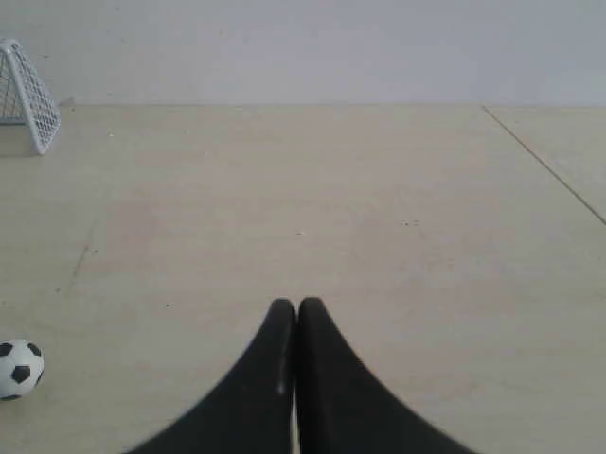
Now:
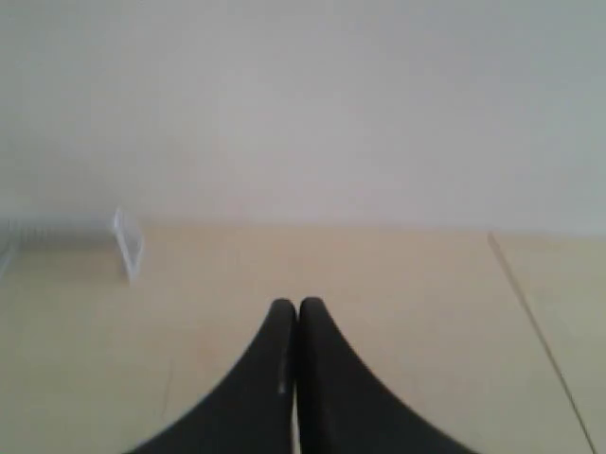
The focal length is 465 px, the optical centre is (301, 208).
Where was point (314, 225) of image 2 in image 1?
[269, 111]
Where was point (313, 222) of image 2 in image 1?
[267, 109]
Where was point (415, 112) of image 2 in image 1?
out of view
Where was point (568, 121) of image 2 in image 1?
out of view
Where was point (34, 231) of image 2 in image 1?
out of view
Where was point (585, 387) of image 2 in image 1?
out of view
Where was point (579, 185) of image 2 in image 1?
[568, 31]
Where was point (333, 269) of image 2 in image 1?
[295, 141]
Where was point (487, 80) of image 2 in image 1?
out of view
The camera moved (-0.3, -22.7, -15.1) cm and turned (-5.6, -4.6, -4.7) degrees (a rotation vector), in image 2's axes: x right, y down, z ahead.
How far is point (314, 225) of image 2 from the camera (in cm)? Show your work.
In image 1: (269, 111)
Lens distortion: small
With the camera's turn undone = (269, 111) rotated by (5.6, 4.6, 4.7) degrees = (316, 62)
Parallax in y = 62 - 225 = -163 px
Pixels from centre = 62 - 208 = -146 px
Depth = (focal length × move down - pixels from centre × move ahead) / parallax = (465 × (-22.7) - (-146) × (-15.1)) / (-163) = (-10555.5 - 2204.6) / (-163) = -12760.1 / (-163) = 78.3 cm
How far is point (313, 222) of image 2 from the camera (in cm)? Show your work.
In image 1: (267, 109)
Lens distortion: small
With the camera's turn undone = (267, 109) rotated by (5.6, 4.6, 4.7) degrees = (314, 60)
Parallax in y = 60 - 222 = -162 px
Pixels from centre = 60 - 208 = -148 px
Depth = (focal length × move down - pixels from centre × move ahead) / parallax = (465 × (-22.7) - (-148) × (-15.1)) / (-162) = (-10555.5 - 2234.8) / (-162) = -12790.3 / (-162) = 79.0 cm
